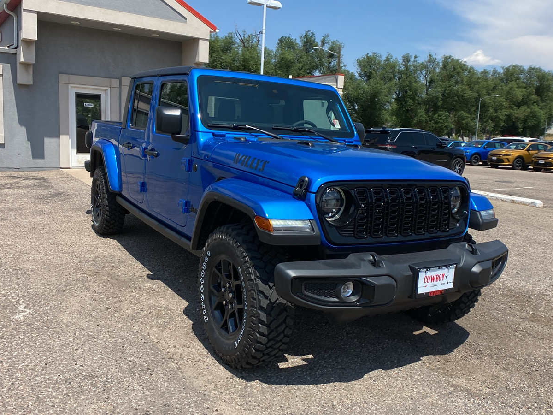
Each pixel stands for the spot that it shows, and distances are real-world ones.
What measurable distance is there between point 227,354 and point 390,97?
58.5 m

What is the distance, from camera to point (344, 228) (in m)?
2.99

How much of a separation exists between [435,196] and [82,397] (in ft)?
7.99

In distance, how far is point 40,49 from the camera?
1283 cm

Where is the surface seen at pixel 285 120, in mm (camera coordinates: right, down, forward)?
(84, -762, 4434)

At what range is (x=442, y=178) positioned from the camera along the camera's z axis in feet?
10.9

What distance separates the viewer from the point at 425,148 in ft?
58.4

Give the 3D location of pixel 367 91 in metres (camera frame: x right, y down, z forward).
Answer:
(10.11, -12.74, 55.68)

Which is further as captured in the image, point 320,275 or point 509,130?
point 509,130

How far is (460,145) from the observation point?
3184 cm

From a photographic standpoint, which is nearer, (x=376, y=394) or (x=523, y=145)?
(x=376, y=394)

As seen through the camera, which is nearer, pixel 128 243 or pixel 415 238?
pixel 415 238

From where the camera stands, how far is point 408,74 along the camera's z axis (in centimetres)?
6302

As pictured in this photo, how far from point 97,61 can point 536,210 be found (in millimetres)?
11282

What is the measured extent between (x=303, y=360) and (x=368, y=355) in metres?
0.47

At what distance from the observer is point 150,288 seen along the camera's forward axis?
15.3 ft

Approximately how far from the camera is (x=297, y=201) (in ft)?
9.68

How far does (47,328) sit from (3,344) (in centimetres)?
33

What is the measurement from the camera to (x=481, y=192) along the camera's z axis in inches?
485

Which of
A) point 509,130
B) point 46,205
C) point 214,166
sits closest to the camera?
point 214,166

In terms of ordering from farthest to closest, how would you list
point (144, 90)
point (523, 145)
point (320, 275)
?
point (523, 145)
point (144, 90)
point (320, 275)

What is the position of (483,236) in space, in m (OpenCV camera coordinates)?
(3.07, 0.43, 7.40)

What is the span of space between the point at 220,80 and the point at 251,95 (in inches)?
11.4
